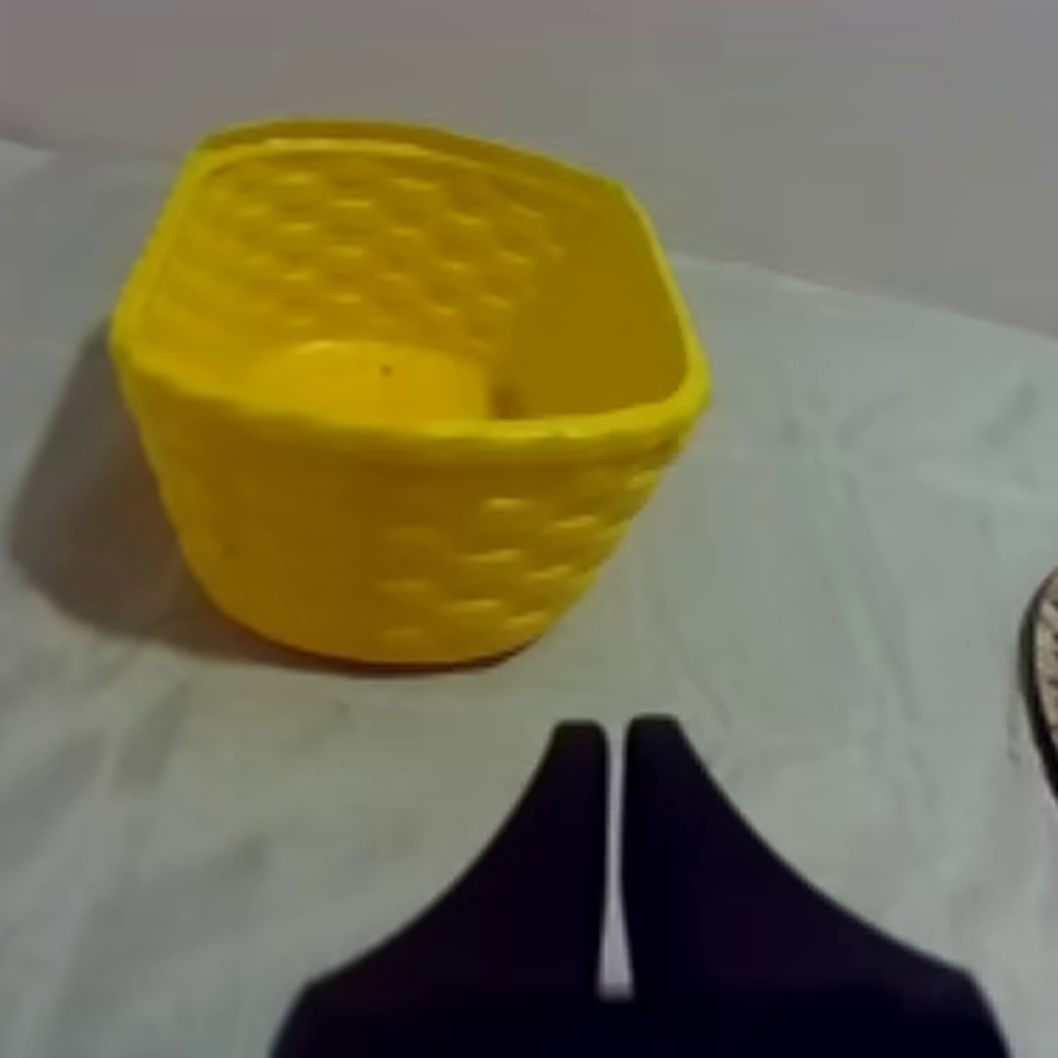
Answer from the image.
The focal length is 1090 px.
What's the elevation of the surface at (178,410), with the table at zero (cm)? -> 10.2 cm
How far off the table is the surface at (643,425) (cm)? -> 11.2 cm
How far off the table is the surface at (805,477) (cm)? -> 0.0 cm
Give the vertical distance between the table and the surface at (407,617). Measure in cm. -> 3.3 cm
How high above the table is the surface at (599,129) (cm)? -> 6.8 cm
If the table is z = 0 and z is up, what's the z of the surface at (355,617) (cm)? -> 3.1 cm
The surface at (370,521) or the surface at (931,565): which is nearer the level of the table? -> The surface at (931,565)
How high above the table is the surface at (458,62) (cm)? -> 9.4 cm
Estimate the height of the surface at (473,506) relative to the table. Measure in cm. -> 8.5 cm
